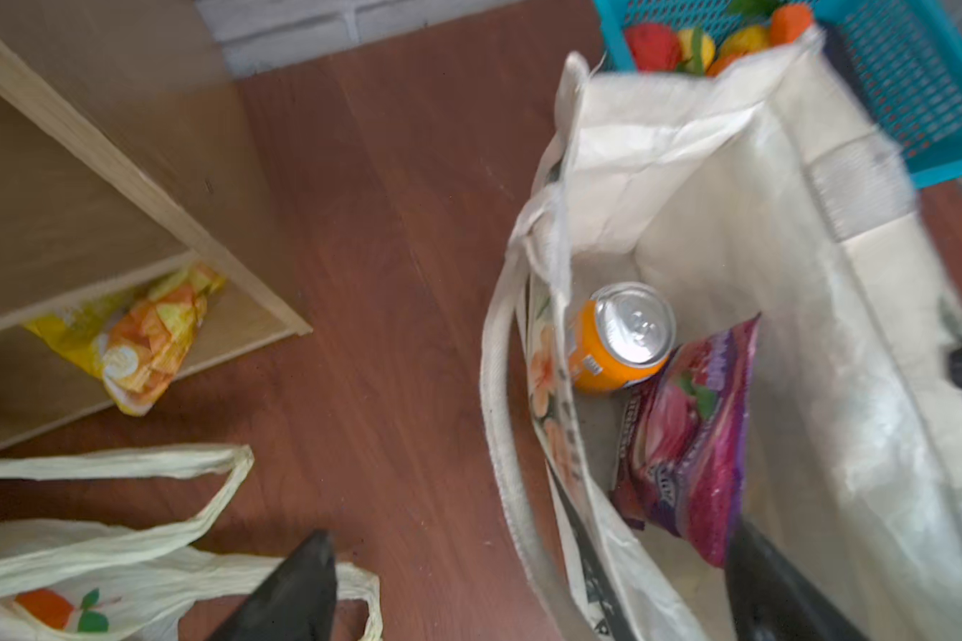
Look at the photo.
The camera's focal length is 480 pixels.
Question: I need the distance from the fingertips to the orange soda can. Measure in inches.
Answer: The gap is 9.1 inches.

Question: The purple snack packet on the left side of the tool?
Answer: No

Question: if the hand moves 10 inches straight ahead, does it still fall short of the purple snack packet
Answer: No

